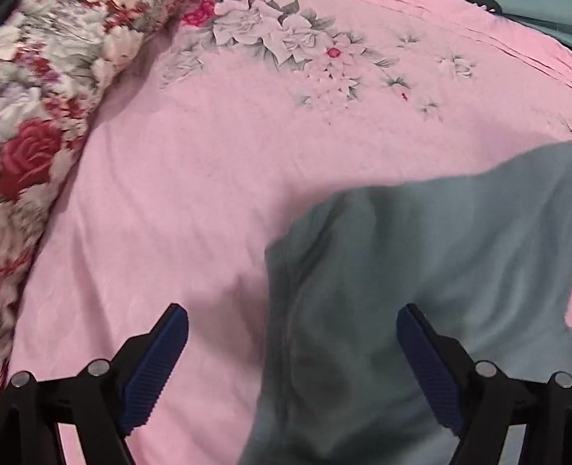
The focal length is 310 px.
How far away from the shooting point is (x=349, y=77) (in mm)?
269

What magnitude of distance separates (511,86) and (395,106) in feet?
0.536

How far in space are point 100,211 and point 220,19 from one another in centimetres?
25.9

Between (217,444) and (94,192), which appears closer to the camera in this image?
(217,444)

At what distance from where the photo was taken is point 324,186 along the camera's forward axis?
0.233 meters

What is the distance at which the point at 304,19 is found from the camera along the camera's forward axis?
11.54 inches

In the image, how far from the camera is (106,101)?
278mm

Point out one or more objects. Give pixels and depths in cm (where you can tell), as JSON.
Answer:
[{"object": "rolled quilt", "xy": [8, 117]}, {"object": "pink bedspread", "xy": [202, 186], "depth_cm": 23.8}, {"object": "grey-green pants", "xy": [374, 273]}]

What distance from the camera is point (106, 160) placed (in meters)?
0.249

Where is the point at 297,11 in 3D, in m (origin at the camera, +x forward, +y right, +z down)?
(0.300, 0.013, -0.263)

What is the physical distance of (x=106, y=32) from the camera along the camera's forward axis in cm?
22.8

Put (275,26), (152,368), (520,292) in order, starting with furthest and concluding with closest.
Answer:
(275,26) > (520,292) > (152,368)

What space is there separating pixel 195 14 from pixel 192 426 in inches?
17.02

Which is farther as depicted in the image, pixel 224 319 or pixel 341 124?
pixel 341 124

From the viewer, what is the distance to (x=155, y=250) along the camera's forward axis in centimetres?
22.0

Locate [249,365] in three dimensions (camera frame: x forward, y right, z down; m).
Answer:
(0.190, -0.024, 0.088)

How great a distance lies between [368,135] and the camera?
249 millimetres

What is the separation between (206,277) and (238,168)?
9.1 cm
